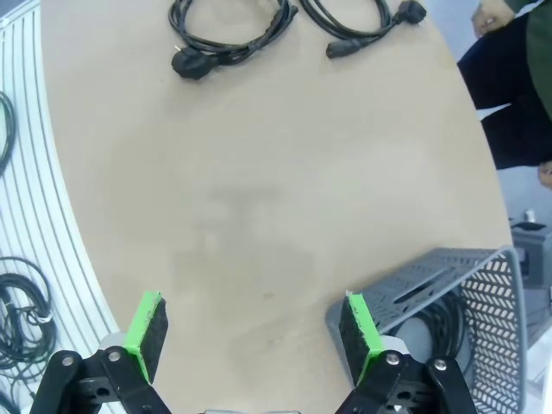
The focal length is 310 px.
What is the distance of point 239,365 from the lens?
35.6 centimetres

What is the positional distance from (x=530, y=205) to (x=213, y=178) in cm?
195.7

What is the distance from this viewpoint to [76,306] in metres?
0.46

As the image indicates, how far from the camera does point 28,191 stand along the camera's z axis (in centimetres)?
44.0

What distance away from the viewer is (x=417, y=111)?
39.4cm

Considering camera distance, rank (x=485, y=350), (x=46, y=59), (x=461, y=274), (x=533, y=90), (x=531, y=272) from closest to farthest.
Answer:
(x=461, y=274) < (x=46, y=59) < (x=485, y=350) < (x=533, y=90) < (x=531, y=272)

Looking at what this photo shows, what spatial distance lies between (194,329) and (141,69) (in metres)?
0.33

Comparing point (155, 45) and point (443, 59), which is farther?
point (443, 59)

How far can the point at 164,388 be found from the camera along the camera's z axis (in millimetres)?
342

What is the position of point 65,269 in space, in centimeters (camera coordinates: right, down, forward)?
(-36.4, 9.5, 45.2)

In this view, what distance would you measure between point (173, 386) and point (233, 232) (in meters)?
0.21

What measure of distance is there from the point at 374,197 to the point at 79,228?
36.8 centimetres

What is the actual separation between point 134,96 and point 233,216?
0.19m

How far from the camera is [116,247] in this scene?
335mm

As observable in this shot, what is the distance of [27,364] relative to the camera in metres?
0.42

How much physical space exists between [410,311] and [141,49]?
1.399ft

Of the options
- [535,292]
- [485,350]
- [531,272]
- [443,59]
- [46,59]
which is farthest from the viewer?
[535,292]

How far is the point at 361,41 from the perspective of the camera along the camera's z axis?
0.36m

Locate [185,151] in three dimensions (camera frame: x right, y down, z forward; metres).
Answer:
(-0.105, -0.073, 0.348)

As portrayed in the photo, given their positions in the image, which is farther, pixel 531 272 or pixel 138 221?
pixel 531 272

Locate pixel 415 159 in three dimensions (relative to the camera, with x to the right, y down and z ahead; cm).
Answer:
(18.8, -7.5, 39.3)

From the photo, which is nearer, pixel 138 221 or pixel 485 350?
pixel 138 221

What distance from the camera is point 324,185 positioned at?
14.68 inches
